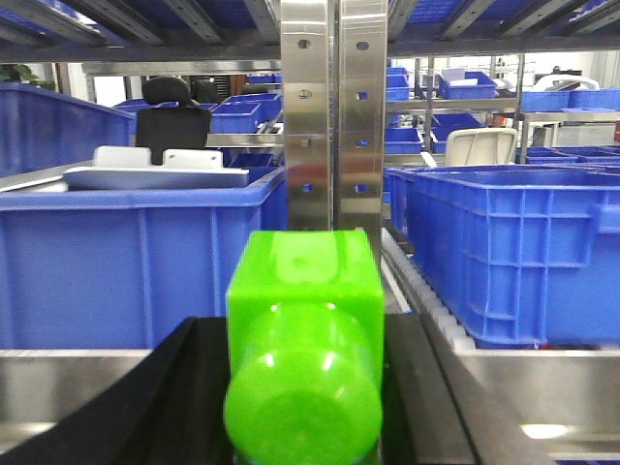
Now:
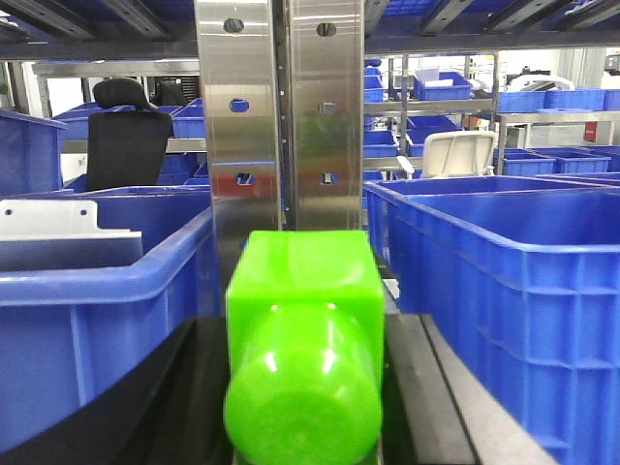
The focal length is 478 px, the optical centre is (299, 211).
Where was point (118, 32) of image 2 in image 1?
[182, 38]
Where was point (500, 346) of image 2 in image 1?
[480, 264]
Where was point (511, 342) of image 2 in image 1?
[486, 259]
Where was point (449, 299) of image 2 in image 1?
[449, 243]
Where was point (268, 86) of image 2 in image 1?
[325, 82]
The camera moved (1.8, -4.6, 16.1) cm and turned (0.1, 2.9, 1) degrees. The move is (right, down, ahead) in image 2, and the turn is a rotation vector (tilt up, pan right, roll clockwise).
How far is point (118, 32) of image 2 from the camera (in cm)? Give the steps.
In image 1: (182, 38)
Lens distortion: small
Corrected for the turn = (182, 38) rotated by (-0.1, -2.9, -1) degrees = (153, 39)
Parallax in x = 153 - 118 = 35 px
Pixels from centre = 153 - 299 = -146 px
Depth = (focal length × move right - pixels from centre × move ahead) / parallax = (478 × 1.8 - (-146) × 16.1) / 35 = (860.4 - (-2350.6)) / 35 = 3211 / 35 = 91.7 cm
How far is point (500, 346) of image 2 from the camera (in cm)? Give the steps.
In image 1: (480, 264)
Lens distortion: small
Corrected for the turn = (480, 264) rotated by (-0.1, -2.9, -1) degrees = (454, 261)
Parallax in y = 261 - 346 = -85 px
Pixels from centre = 261 - 211 = 50 px
Depth = (focal length × move down - pixels from centre × move ahead) / parallax = (478 × (-4.6) - 50 × 16.1) / (-85) = (-2198.8 - 805) / (-85) = -3003.8 / (-85) = 35.3 cm
